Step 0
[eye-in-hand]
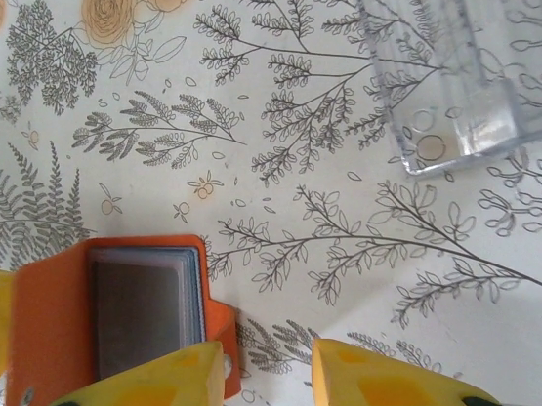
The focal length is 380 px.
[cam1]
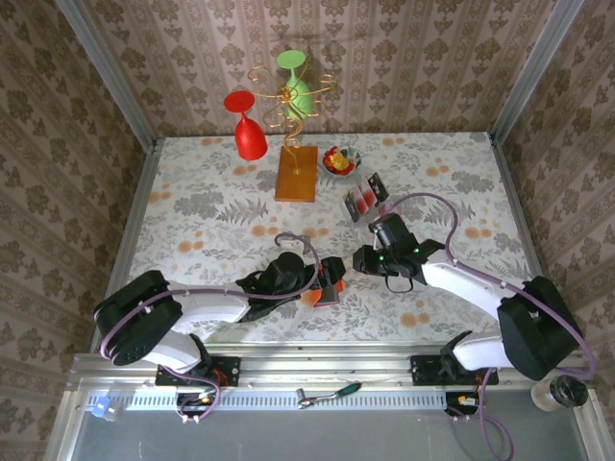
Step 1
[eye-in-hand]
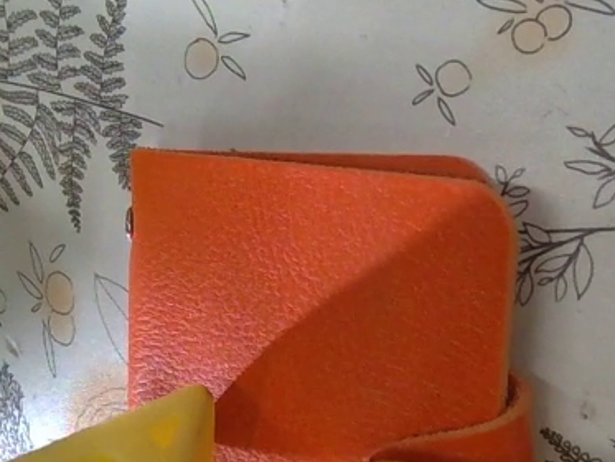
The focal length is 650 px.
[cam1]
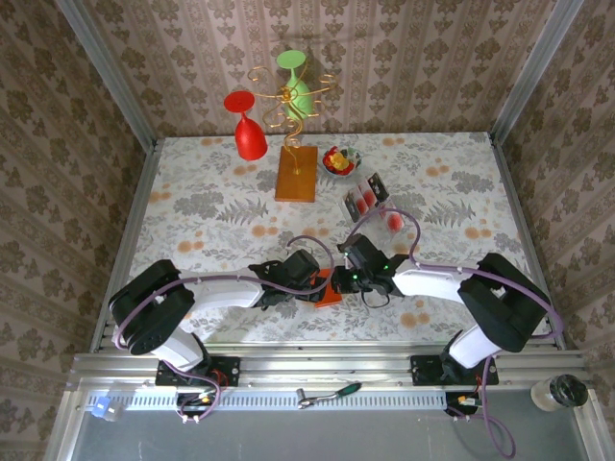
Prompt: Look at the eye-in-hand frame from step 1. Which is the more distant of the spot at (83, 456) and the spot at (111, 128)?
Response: the spot at (111, 128)

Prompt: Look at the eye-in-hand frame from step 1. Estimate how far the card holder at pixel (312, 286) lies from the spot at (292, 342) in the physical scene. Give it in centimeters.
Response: roughly 1.0 cm

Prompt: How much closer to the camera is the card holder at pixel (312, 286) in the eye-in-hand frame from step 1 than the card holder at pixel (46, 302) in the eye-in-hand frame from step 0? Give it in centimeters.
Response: 5.7 cm

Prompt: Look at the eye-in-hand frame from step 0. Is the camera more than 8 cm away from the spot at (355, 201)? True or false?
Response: true

